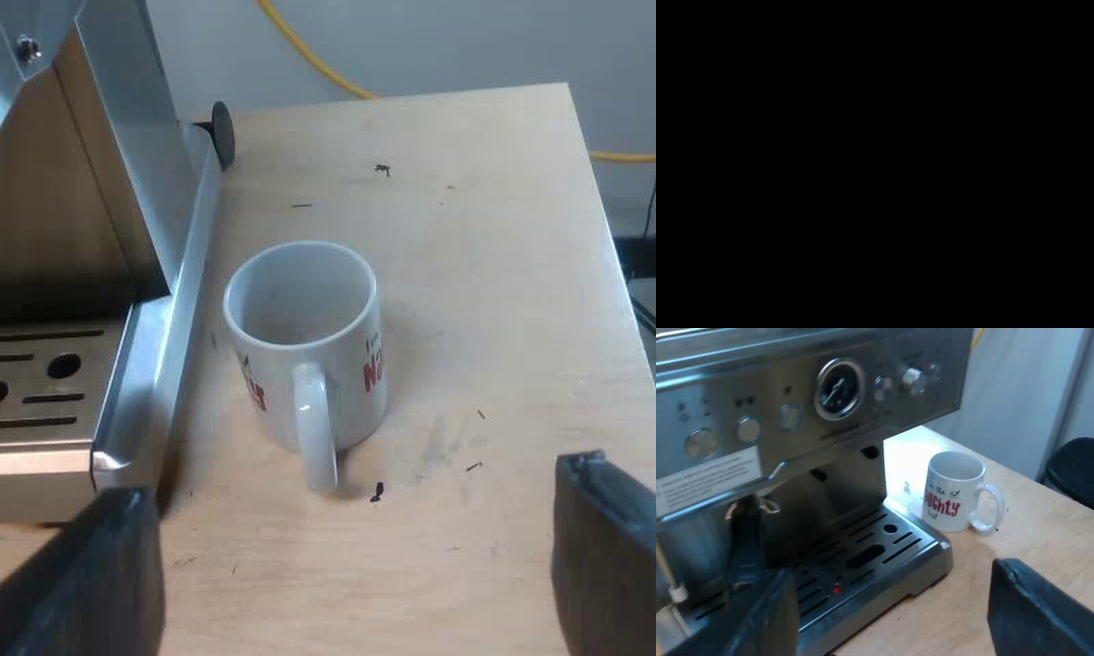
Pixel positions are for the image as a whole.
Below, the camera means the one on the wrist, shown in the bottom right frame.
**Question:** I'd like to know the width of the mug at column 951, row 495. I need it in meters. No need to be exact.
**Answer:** 0.11

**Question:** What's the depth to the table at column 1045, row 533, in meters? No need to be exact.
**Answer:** 0.62

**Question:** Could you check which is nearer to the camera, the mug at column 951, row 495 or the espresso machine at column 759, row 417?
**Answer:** espresso machine

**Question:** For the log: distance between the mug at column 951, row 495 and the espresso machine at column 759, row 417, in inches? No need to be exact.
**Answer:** 14

